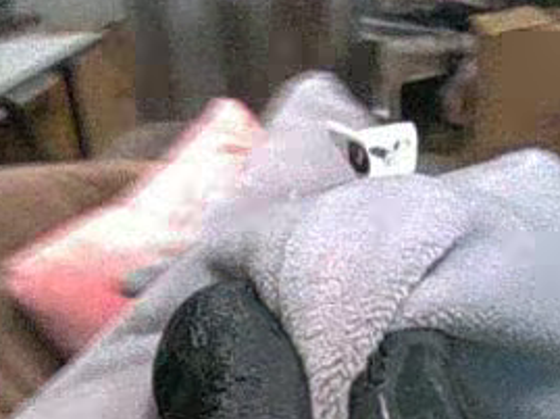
(1) Quick one: depth of the spot at (548, 347)?
Solution: 9.6 centimetres
(2) Quick one: depth of the spot at (182, 326)?
Solution: 8.1 centimetres
(3) Quick one: depth of the spot at (361, 203)?
Solution: 10.2 centimetres
(4) Quick one: depth of the spot at (465, 332)?
Solution: 9.3 centimetres
(5) Quick one: depth of the spot at (323, 370)?
Solution: 8.0 centimetres
(6) Quick one: depth of the spot at (382, 399)?
Solution: 7.5 centimetres
(7) does the spot at (288, 101) exceed 30 centimetres in distance from the camera
True or false?
Solution: True
